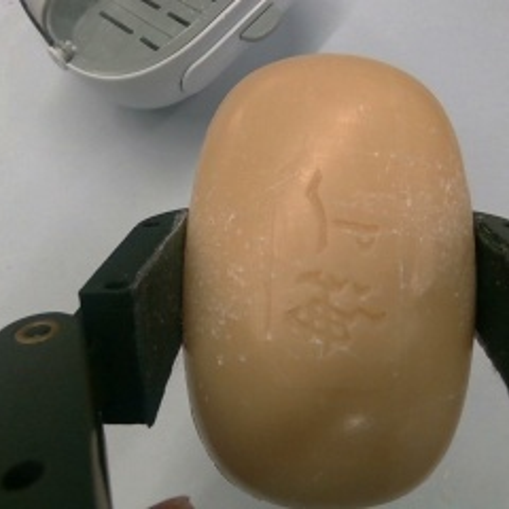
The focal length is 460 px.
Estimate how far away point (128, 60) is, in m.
0.188
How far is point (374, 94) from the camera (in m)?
0.083
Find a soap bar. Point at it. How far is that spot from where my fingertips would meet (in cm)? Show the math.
Where the fingertips would meet: at (317, 234), depth ~ 10.8 cm
Soap bar: at (329, 251), depth ~ 7.6 cm
Ahead = object depth - fingertip depth = 7.6 - 10.8 = -3.2 cm
Right of the fingertips ~ 0.1 cm
Down from the fingertips ~ 0.4 cm
Total distance = sqrt(ahead**2 + right**2 + down**2) = sqrt((-3.2)**2 + 0.1**2 + 0.4**2) = 3.2 cm
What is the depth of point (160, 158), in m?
0.220
